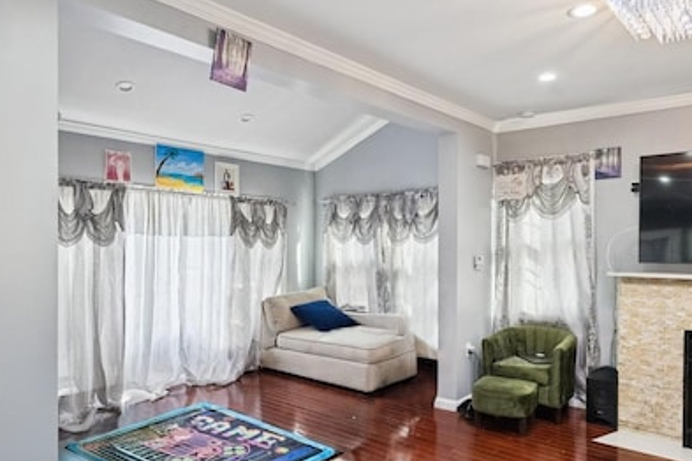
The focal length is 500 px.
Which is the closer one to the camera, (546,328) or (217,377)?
(546,328)

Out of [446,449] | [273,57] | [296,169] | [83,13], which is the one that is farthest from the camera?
[296,169]

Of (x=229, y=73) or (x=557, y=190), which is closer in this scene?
(x=229, y=73)

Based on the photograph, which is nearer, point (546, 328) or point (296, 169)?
point (546, 328)

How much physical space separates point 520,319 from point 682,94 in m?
2.24

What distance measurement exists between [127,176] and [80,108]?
74 centimetres

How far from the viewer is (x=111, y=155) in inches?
188

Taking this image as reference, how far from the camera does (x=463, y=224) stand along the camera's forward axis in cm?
428

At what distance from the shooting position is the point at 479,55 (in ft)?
10.1

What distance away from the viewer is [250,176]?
595 centimetres

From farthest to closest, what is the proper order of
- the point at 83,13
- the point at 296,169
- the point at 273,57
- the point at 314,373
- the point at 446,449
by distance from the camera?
the point at 296,169
the point at 314,373
the point at 446,449
the point at 273,57
the point at 83,13

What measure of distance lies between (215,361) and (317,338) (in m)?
1.11

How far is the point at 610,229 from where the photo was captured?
158 inches

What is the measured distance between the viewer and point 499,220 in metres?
4.65

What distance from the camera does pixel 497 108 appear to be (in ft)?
13.8

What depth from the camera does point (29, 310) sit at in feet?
6.24

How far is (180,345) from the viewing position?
5.13 m

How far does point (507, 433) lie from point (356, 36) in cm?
297

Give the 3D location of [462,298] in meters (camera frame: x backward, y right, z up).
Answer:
(-4.24, 1.02, -0.60)

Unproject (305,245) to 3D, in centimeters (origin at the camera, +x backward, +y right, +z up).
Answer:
(-662, -52, -21)

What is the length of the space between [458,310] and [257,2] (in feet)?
9.35

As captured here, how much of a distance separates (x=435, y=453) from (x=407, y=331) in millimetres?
2182

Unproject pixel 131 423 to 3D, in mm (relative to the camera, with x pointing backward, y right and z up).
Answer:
(-3983, -1703, -1549)
